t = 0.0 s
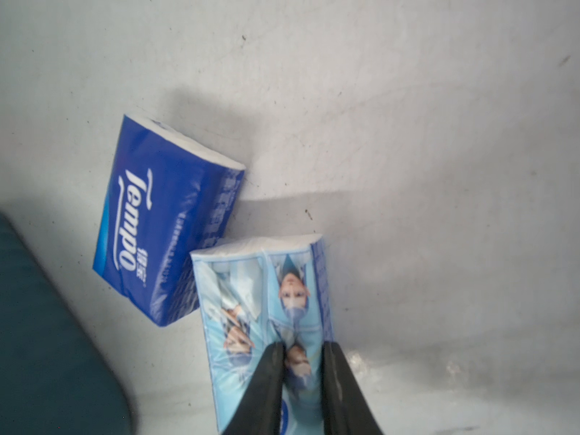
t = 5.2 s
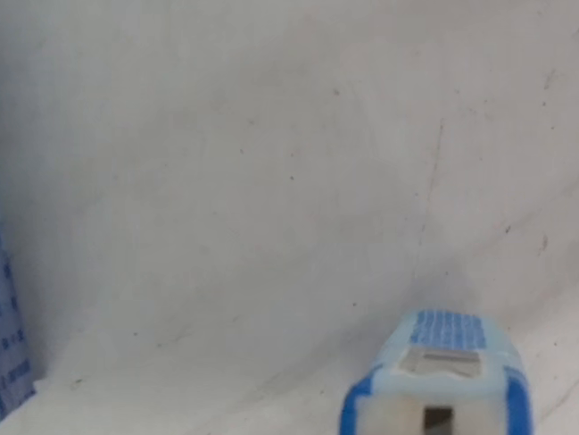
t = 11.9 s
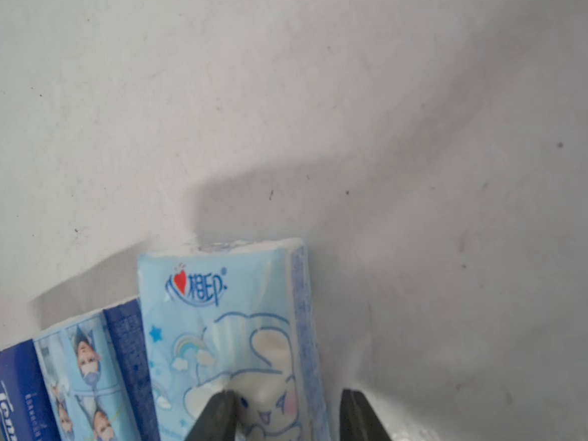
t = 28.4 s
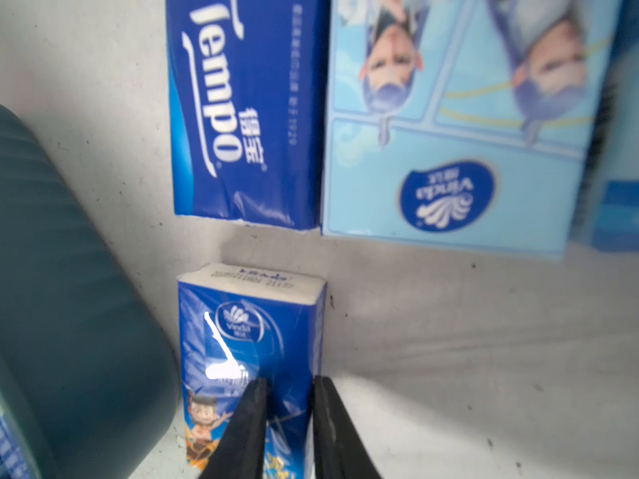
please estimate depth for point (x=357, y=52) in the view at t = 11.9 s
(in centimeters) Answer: 9.4 cm, roughly.
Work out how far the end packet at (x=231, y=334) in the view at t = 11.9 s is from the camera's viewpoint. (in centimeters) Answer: Estimated at 8.7 cm.
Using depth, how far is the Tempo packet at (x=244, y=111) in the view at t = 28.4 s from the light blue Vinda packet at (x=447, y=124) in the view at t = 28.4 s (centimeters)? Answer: Somewhere around 5.0 cm.
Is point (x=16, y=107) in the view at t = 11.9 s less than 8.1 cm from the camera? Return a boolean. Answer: false
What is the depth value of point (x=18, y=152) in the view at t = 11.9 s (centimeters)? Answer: Estimated at 18.6 cm.
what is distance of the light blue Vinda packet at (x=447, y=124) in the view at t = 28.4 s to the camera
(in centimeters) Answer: I'd say 6.1 cm.
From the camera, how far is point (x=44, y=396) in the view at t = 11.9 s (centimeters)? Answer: 15.2 cm or so.
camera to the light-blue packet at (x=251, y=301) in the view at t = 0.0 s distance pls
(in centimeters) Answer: Close to 8.9 cm.
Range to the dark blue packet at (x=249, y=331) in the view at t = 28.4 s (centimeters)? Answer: Its depth is about 8.4 cm.
